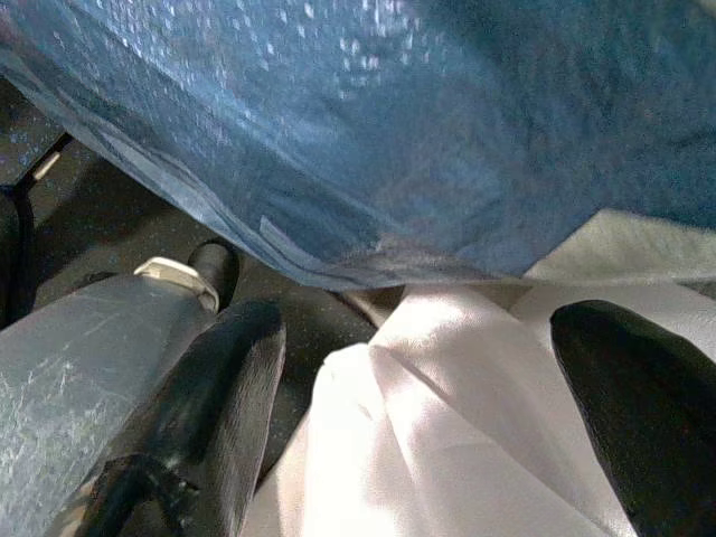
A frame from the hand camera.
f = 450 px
which is deeper point (x=686, y=225) or point (x=220, y=119)
[A] point (x=220, y=119) [B] point (x=686, y=225)
-> A
Which object lies further away from the lens, point (x=143, y=271) or point (x=216, y=151)?
[A] point (x=216, y=151) [B] point (x=143, y=271)
-> B
please estimate depth for point (x=180, y=278)
[A] 43.9cm [B] 27.8cm
-> B
How long would a straight line from point (x=694, y=358) to point (x=180, y=278) be?
[A] 13.0cm [B] 6.4cm [C] 26.3cm
-> C
Find the depth of point (x=684, y=474).
[A] 6.4cm [B] 3.4cm
-> A
Point (x=694, y=358) is how far from the camera?
[A] 7.0cm [B] 17.7cm [C] 11.2cm
-> A
Not the pixel distance, the real one: how far is point (x=220, y=119) from point (x=216, y=151)?
[A] 6.1cm [B] 2.9cm [C] 1.4cm
-> B
